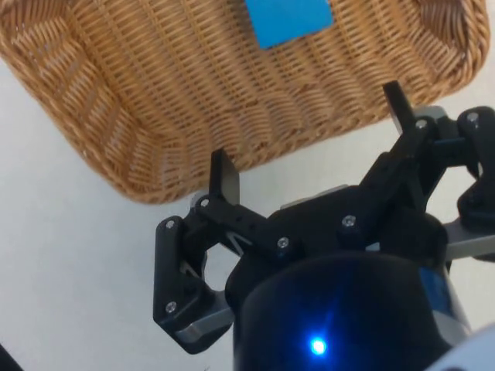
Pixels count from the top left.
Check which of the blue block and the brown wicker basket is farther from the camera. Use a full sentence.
Between the blue block and the brown wicker basket, the more distant from the lens is the brown wicker basket.
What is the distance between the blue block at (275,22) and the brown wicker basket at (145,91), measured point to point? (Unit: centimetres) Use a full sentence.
Between the blue block at (275,22) and the brown wicker basket at (145,91), the distance is 13.2 cm.
